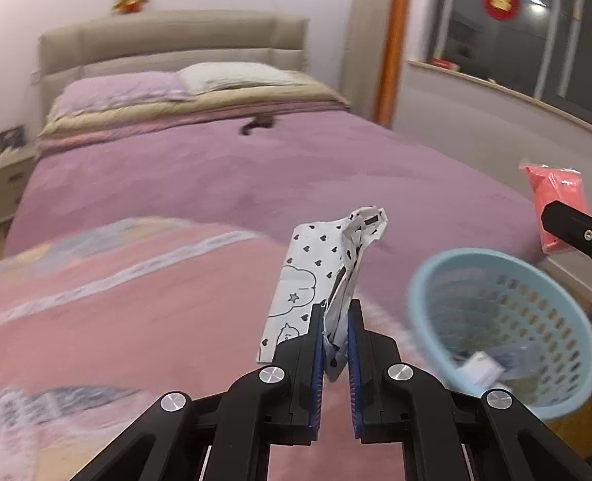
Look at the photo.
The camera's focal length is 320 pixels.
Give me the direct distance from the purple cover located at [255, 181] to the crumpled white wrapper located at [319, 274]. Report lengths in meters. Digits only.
0.797
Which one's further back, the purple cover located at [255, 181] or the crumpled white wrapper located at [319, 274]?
purple cover
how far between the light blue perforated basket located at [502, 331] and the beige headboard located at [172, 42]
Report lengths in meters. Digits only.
2.126
